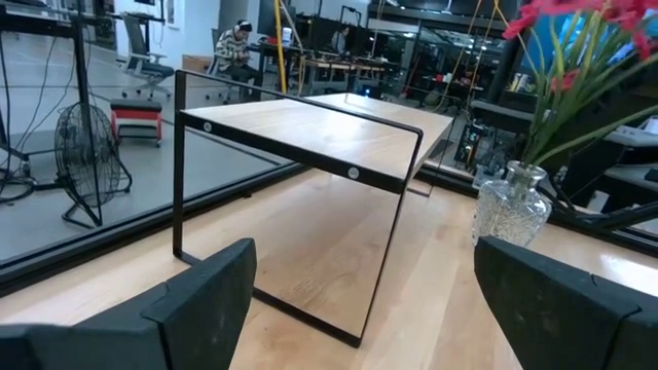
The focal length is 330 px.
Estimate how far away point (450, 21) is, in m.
3.70
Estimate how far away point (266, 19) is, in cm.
366.5
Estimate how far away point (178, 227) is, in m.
0.32
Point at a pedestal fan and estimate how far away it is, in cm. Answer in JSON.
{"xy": [89, 165], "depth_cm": 155.7}
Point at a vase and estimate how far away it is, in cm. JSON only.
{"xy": [512, 211], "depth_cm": 39.7}
